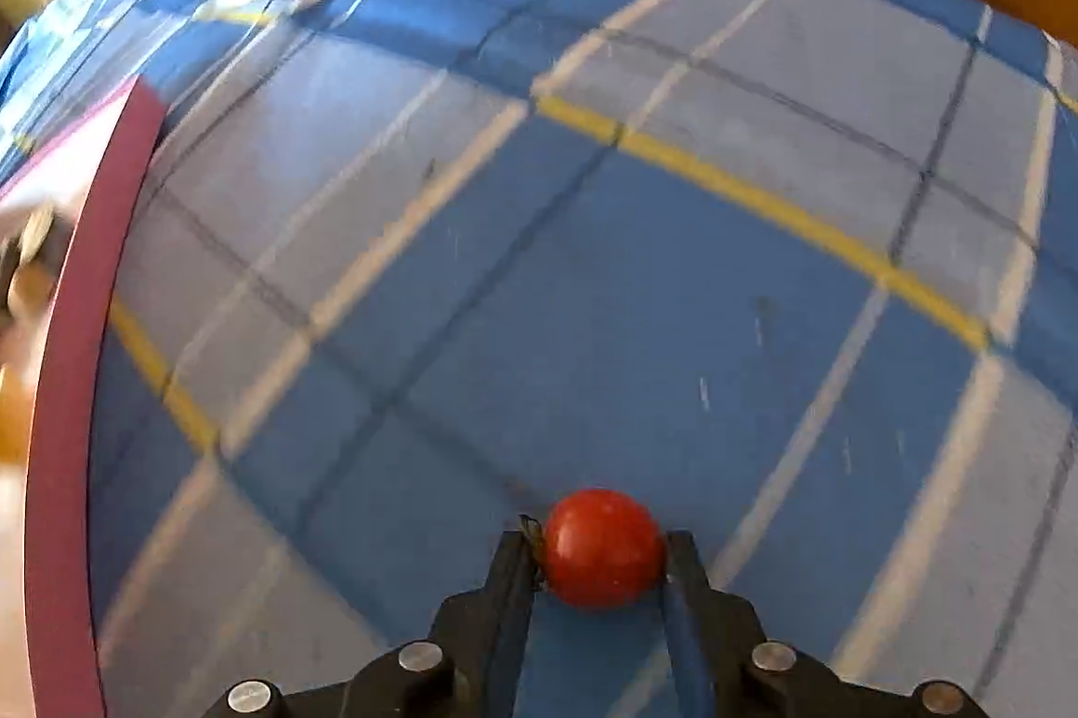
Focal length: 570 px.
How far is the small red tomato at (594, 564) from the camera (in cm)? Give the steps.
Real span ≈ 2.6 cm
Edges: (566, 605), (638, 501)
Span in the image = √((638 - 566)² + (605 - 501)²) = 126 px
Depth = focal length × real span / span in the image = 570 × 2.6 / 126 = 11.8 cm
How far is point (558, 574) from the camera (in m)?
0.112
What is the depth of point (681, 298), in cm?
15.2
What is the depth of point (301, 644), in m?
0.125
